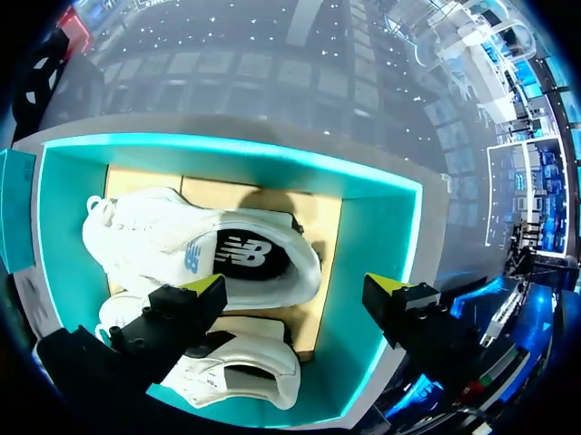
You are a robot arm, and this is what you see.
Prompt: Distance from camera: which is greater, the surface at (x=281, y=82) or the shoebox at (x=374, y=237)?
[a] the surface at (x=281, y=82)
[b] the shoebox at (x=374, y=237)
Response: a

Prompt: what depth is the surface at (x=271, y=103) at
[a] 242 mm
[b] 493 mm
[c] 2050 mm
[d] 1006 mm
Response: a

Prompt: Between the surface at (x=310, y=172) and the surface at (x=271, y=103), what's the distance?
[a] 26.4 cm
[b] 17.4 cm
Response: b

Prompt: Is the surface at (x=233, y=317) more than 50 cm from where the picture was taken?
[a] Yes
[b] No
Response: b

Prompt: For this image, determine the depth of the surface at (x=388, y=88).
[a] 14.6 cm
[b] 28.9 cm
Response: b

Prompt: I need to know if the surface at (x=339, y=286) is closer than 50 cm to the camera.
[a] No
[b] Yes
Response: b

